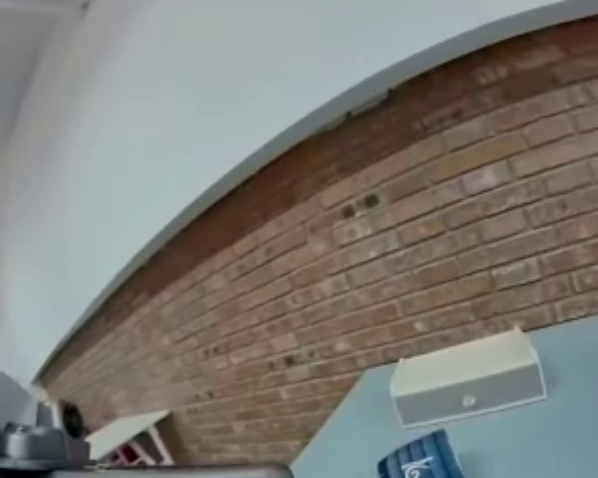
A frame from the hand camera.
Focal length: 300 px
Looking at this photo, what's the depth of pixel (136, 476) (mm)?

around 85 mm

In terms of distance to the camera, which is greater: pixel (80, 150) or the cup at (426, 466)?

pixel (80, 150)

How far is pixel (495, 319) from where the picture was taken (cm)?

around 63.7 cm

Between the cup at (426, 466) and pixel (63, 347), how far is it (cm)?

around 291.5 cm

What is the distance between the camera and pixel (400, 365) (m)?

around 0.527 m

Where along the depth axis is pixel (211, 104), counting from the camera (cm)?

around 87.7 cm

